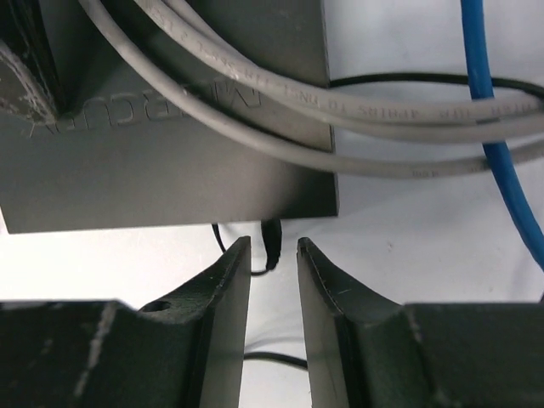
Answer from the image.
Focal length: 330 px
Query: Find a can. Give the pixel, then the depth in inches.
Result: There isn't a can in this view.
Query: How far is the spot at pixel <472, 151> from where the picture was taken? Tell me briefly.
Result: Maybe 5.5 inches.
